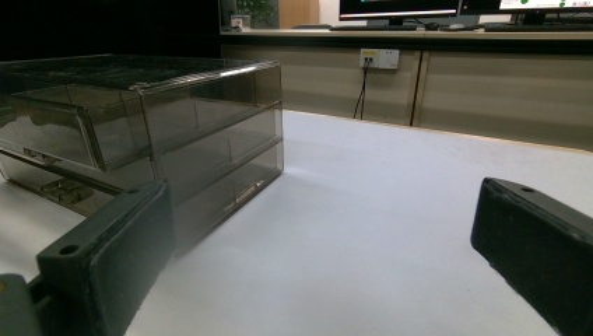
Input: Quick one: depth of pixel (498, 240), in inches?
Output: In this image, the depth of pixel (498, 240) is roughly 3.0 in.
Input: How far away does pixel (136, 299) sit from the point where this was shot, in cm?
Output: Pixel (136, 299) has a depth from the camera of 6.3 cm.
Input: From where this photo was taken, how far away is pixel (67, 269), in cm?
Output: The range from the camera to pixel (67, 269) is 4.6 cm.
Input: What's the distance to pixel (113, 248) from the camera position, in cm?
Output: From the lens, pixel (113, 248) is about 5.3 cm away.
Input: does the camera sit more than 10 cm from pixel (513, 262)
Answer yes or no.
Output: No
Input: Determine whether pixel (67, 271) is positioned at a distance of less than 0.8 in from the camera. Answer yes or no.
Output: No
